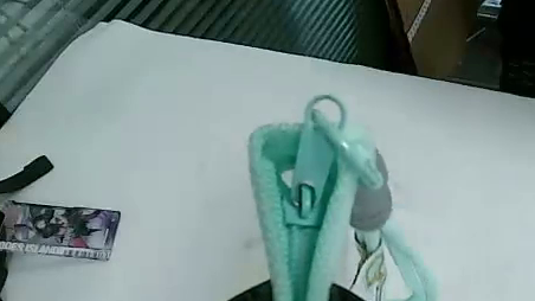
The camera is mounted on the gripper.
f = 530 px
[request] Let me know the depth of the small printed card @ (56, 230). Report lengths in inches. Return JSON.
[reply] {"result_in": 18.5}
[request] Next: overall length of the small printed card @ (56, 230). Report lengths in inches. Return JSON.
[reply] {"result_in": 3.7}
